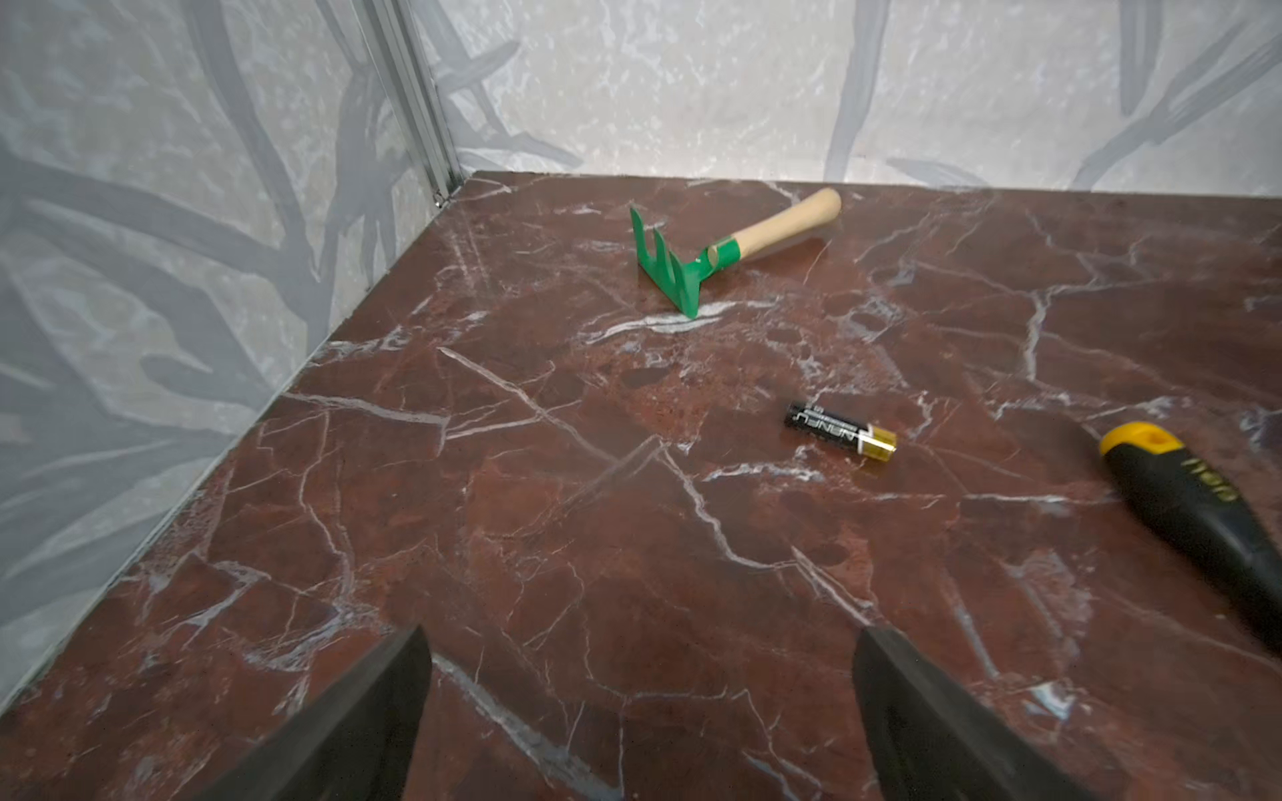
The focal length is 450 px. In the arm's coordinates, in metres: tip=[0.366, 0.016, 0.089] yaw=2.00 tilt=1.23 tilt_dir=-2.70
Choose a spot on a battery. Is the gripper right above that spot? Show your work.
Battery: at (839, 428)
Spot straight below the gripper: (648, 730)
Gap right in the image ≈ 0.093 m
Gap up in the image ≈ 0.108 m
Image right, in the arm's axes = (cos(yaw), sin(yaw)) = (cos(2.00), sin(2.00)) = (-0.416, 0.909)
Image up, in the arm's axes = (-sin(yaw), cos(yaw)) = (-0.909, -0.416)
Move = gap right × image right + gap up × image up = 0.093 × (-0.416, 0.909) + 0.108 × (-0.909, -0.416) = (-0.137, 0.040) m
Target = tip + move = (0.366, 0.016) + (-0.137, 0.040) = (0.229, 0.056) m
Length of the move = √((-0.137)² + 0.040²) = 0.143 m
Lined up (within 0.02 m)? 0.143 ≥ 0.02, so no
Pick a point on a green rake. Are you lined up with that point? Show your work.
Green rake: at (726, 254)
Spot straight below the gripper: (648, 730)
Gap right in the image ≈ 0.057 m
Gap up in the image ≈ 0.245 m
Image right, in the arm's axes = (cos(yaw), sin(yaw)) = (cos(2.00), sin(2.00)) = (-0.416, 0.909)
Image up, in the arm's axes = (-sin(yaw), cos(yaw)) = (-0.909, -0.416)
Move = gap right × image right + gap up × image up = 0.057 × (-0.416, 0.909) + 0.245 × (-0.909, -0.416) = (-0.246, -0.050) m
Target = tip + move = (0.366, 0.016) + (-0.246, -0.050) = (0.120, -0.034) m
Length of the move = √((-0.246)² + (-0.050)²) = 0.251 m
Lined up (within 0.02 m)? 0.251 ≥ 0.02, so no
